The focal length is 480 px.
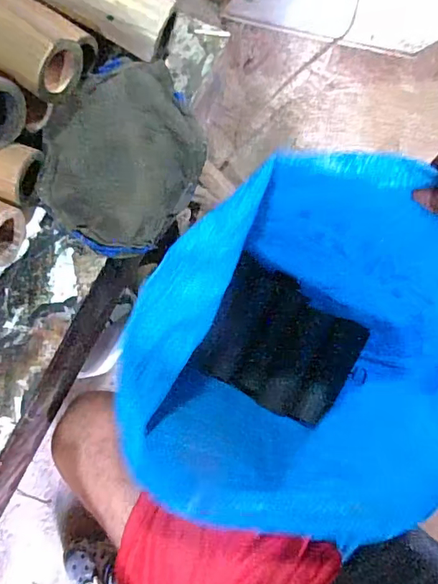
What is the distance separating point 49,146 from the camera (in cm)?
45.8

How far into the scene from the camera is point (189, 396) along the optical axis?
63.4cm

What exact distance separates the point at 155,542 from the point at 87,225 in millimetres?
302

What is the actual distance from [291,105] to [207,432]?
644mm

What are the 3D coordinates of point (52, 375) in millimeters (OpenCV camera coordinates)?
(-162, 83, 459)

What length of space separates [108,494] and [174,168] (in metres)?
0.317

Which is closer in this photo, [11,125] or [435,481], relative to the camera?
[435,481]

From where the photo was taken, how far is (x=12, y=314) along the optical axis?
1.468ft

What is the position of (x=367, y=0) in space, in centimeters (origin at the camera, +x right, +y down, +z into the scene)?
(23.0, -45.0, 81.8)

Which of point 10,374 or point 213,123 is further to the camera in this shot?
point 213,123

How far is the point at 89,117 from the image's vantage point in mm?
465

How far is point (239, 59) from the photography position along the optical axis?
0.832 meters

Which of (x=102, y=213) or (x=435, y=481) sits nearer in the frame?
(x=435, y=481)

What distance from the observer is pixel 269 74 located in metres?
0.889

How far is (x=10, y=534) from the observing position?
2.913ft

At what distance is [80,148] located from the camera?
0.457m

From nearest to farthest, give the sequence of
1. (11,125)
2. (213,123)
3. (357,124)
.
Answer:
(11,125) → (213,123) → (357,124)

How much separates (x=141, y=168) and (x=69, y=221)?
8.3 cm

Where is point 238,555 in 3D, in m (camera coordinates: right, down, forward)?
(0.017, 0.237, 0.412)

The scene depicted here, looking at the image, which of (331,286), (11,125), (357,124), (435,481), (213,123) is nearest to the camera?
(435,481)

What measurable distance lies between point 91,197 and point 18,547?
2.549 feet

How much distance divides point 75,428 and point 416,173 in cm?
37.6

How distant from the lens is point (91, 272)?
1.490ft
